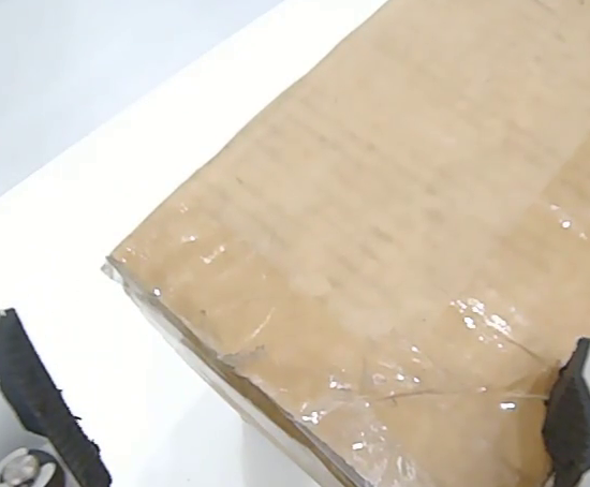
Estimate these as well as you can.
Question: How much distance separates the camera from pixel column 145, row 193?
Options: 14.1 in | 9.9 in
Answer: 14.1 in

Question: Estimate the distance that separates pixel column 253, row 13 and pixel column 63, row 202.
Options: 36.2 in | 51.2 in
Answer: 51.2 in

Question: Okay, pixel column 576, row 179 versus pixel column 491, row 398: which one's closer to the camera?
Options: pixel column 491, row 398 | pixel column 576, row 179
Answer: pixel column 491, row 398

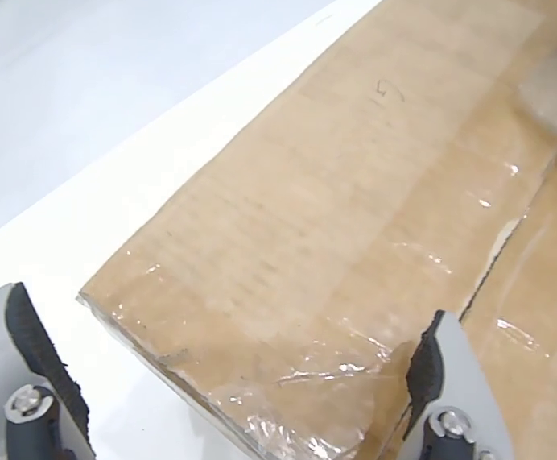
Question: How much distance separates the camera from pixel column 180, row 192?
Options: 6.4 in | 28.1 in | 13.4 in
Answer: 6.4 in

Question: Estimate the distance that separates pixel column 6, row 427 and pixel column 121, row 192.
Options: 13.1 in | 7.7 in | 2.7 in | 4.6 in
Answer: 13.1 in

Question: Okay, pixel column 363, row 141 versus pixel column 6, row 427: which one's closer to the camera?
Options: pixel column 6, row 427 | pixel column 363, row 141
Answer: pixel column 6, row 427

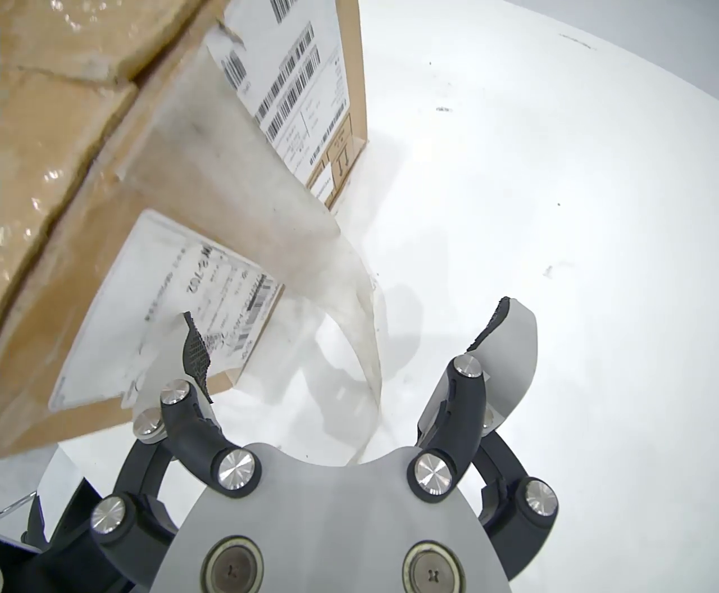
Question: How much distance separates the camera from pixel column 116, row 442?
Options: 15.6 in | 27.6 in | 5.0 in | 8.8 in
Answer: 8.8 in

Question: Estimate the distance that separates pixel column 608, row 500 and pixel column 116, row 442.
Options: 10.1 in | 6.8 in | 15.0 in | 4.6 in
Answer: 15.0 in

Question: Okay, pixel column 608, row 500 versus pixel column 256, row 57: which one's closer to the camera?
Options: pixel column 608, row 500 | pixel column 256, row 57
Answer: pixel column 256, row 57

